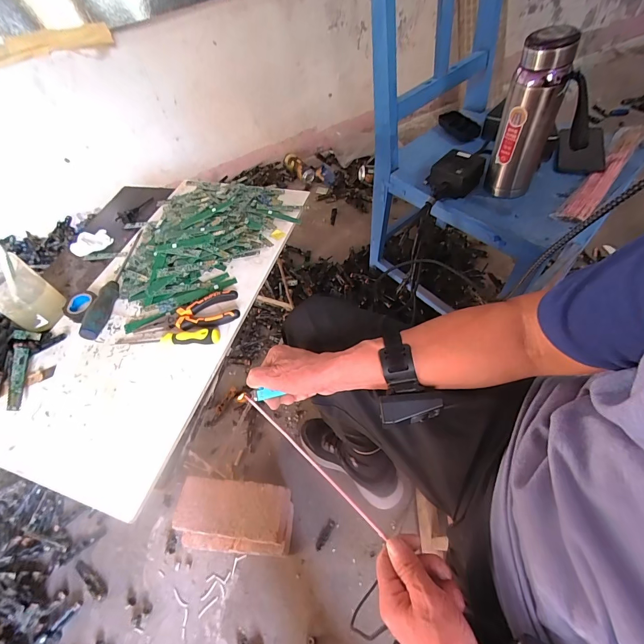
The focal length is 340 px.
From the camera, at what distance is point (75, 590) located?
2.281ft

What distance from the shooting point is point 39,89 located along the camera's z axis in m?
0.95

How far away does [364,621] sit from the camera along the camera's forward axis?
617 millimetres

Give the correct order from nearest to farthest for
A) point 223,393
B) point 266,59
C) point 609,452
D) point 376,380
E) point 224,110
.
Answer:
point 609,452 < point 376,380 < point 223,393 < point 266,59 < point 224,110

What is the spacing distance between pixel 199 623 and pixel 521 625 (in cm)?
64.5

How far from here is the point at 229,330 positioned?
504mm

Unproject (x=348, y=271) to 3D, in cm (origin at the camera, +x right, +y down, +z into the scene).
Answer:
(7.6, -14.4, 98.5)

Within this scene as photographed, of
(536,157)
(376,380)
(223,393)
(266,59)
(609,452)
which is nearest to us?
(609,452)

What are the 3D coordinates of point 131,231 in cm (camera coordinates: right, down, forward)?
(-36.9, -17.6, 66.6)

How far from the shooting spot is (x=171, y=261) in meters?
0.56

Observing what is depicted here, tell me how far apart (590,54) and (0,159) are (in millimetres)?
1965

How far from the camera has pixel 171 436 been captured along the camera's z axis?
1.401 ft

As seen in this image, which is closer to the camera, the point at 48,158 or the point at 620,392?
the point at 620,392

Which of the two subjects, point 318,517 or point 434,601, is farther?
point 318,517

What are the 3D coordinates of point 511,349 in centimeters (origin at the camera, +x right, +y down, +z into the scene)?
(19.1, 2.8, 34.6)

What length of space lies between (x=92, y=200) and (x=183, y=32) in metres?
0.62

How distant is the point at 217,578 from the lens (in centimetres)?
69.3

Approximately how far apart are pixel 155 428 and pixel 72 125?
1.10m

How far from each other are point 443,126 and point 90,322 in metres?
0.75

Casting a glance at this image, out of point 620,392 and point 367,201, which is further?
point 367,201

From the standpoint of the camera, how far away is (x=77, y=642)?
64.9cm

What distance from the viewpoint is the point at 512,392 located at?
374 millimetres

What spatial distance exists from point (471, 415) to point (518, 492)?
0.11 m
